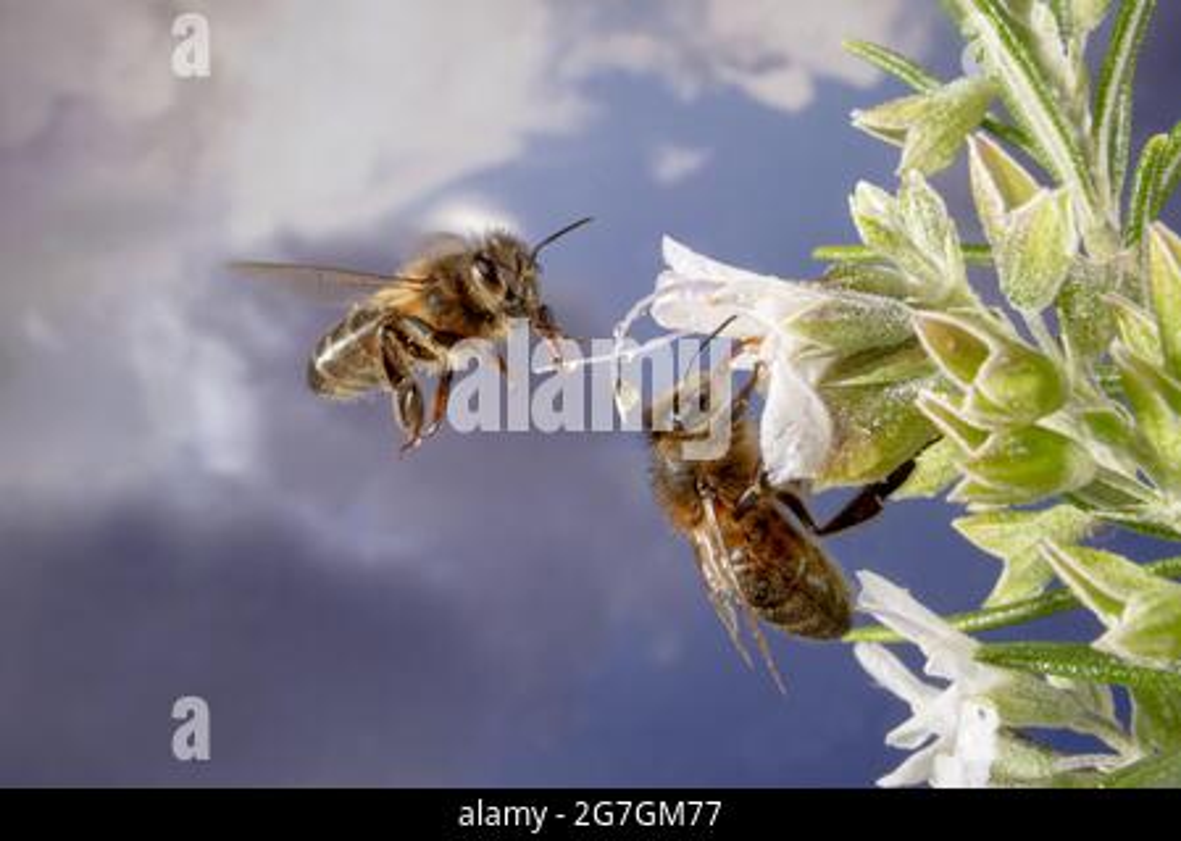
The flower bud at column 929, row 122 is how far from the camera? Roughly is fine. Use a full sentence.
The distance between the camera and the flower bud at column 929, row 122 comes out to 5 in.
